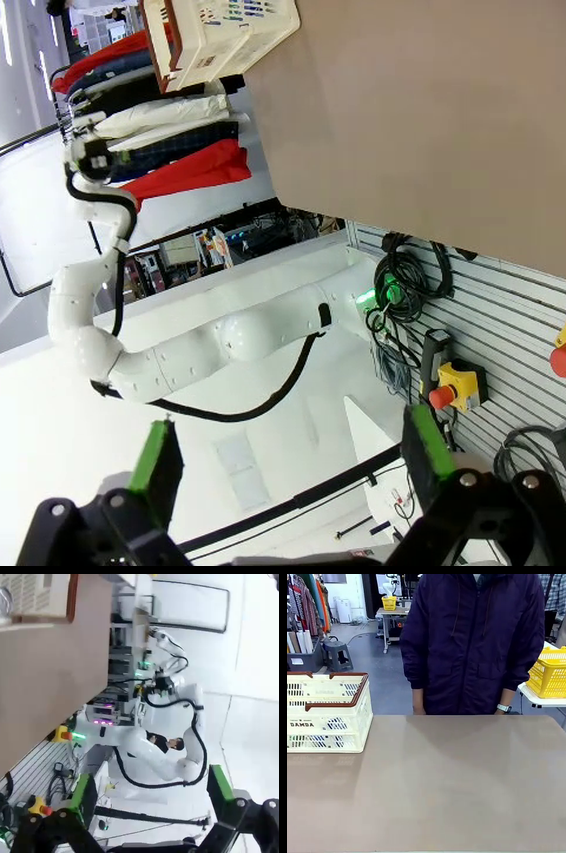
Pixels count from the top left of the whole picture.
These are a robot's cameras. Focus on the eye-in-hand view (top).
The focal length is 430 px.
Q: Straight-line distance, the basket at [220, 35] to point [214, 194]? Use metres.
A: around 2.29 m
Q: Which object, point [10, 258] or the basket at [220, 35], has more distance to the camera?
A: point [10, 258]
Q: Does point [390, 148] lie beyond 0.3 m of the camera?
A: yes
Q: Point [214, 194] and point [366, 295]: which one is nearer to the camera?
A: point [366, 295]
